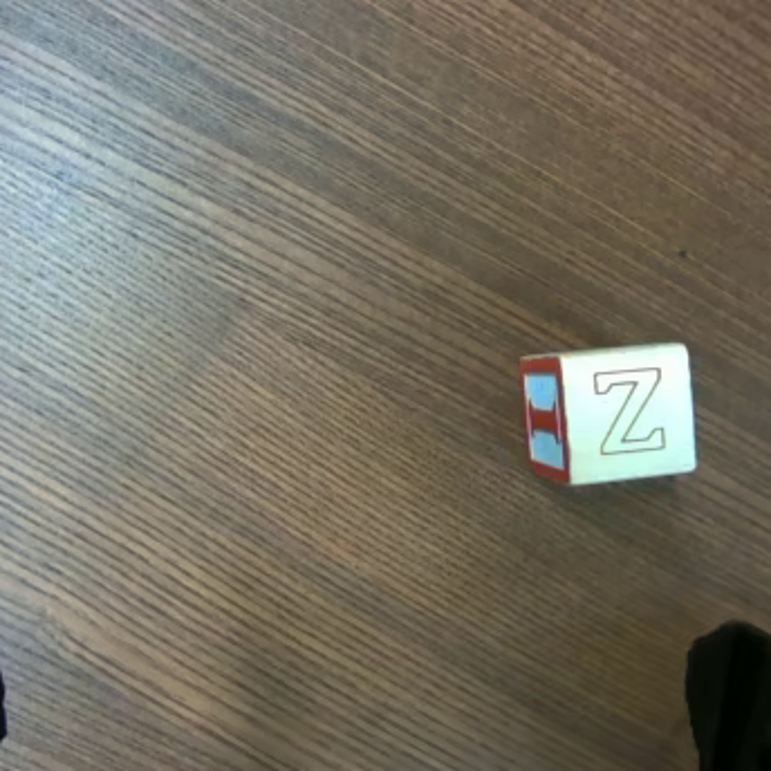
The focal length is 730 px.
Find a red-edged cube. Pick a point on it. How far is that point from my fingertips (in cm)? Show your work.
Where the fingertips would meet: pixel (352, 663), depth ~ 9.5 cm
Red-edged cube: pixel (606, 420), depth ~ 16.3 cm
Ahead = object depth - fingertip depth = 16.3 - 9.5 = 6.8 cm
Right of the fingertips ~ 5.6 cm
Down from the fingertips ~ -3.0 cm
Straight-line distance = sqrt(ahead**2 + right**2 + down**2) = sqrt(6.8**2 + 5.6**2 + (-3.0)**2) = 9.3 cm
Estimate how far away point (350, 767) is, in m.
0.192
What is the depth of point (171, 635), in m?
0.187
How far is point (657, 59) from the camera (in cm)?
19.3
